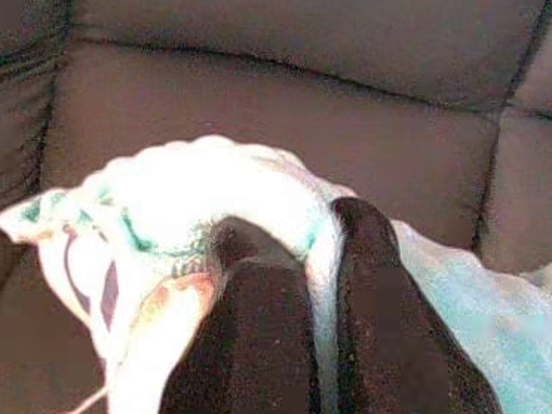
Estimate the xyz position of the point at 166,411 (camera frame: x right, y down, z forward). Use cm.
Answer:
(-1.2, 2.2, 6.5)

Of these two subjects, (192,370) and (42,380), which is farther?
(42,380)

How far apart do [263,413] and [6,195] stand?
692 mm

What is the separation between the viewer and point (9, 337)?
575 mm

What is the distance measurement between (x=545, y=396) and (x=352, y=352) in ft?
0.172

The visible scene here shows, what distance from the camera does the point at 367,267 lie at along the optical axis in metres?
0.080

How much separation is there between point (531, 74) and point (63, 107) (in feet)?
1.822

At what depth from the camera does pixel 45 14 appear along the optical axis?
2.148ft

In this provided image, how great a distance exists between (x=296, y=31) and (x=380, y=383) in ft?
2.081

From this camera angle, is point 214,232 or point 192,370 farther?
point 214,232

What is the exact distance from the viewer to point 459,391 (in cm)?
6.4

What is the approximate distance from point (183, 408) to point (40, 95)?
689 mm

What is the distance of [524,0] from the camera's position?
67.1cm

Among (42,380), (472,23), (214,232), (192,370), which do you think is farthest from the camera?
(472,23)

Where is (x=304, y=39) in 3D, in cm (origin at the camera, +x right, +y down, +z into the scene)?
(3.2, -18.7, 66.7)

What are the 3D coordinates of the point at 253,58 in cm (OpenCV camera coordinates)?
(-2.7, -17.2, 69.5)

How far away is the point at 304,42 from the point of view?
0.670 meters

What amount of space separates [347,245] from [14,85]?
0.672 metres

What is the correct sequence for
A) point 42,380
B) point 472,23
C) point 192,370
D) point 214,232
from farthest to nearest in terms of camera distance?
point 472,23, point 42,380, point 214,232, point 192,370

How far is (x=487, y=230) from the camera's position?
0.762 metres

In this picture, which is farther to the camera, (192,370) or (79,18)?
(79,18)

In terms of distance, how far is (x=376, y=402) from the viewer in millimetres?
61

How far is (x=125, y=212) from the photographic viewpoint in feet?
0.457
